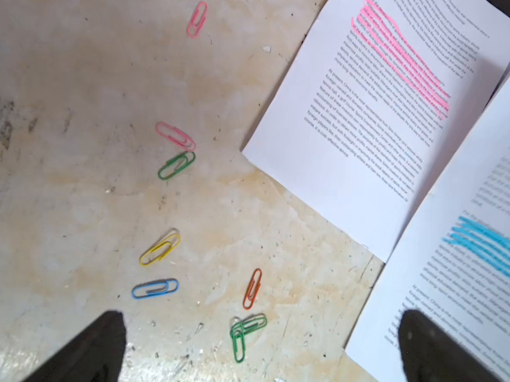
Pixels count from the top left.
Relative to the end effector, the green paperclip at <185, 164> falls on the left.
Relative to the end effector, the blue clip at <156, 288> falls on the left.
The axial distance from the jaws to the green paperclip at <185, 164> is 11.7 centimetres.
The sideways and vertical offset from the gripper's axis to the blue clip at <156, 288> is 6.7 centimetres to the left and 6.5 centimetres down.
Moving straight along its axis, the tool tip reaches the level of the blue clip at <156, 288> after 7.2 centimetres.
